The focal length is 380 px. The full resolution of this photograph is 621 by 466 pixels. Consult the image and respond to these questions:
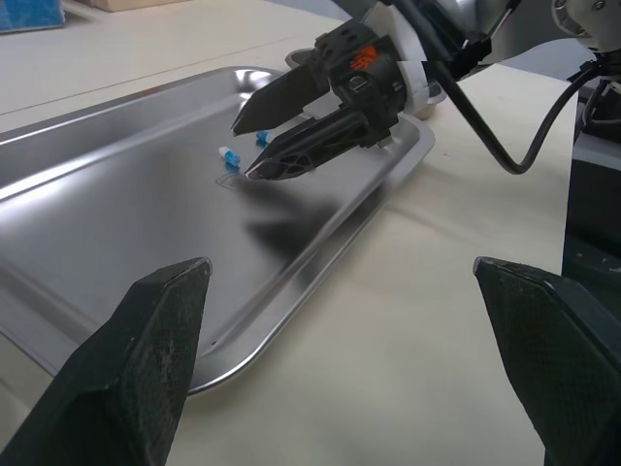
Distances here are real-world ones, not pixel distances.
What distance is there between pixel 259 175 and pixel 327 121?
0.163ft

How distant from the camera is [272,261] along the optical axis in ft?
0.668

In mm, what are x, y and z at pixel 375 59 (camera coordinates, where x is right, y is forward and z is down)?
(32, 192, -88)

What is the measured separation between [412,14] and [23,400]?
0.235m

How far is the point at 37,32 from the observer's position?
436 mm

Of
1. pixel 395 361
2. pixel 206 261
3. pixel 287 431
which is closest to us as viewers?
pixel 206 261

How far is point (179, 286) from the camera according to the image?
0.079 m

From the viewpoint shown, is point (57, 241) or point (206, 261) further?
point (57, 241)

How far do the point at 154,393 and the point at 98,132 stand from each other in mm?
248

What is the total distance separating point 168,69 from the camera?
0.400m

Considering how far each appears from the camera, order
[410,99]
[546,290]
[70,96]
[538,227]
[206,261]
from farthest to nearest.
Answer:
[70,96], [538,227], [410,99], [206,261], [546,290]

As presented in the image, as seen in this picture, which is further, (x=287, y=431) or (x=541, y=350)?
(x=287, y=431)

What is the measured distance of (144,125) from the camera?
288 mm

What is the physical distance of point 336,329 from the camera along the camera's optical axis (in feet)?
0.587

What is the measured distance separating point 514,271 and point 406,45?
0.486 feet

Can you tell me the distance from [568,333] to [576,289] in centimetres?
1.0

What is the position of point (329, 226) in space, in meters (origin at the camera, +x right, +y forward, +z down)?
(0.011, 0.231, -0.004)

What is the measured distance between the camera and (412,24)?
0.633ft

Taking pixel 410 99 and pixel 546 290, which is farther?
pixel 410 99

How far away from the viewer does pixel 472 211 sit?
0.272 metres

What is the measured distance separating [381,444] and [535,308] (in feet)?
0.309

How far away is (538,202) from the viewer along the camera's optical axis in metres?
0.292

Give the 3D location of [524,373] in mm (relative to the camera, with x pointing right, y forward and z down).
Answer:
(45, 79, 29)
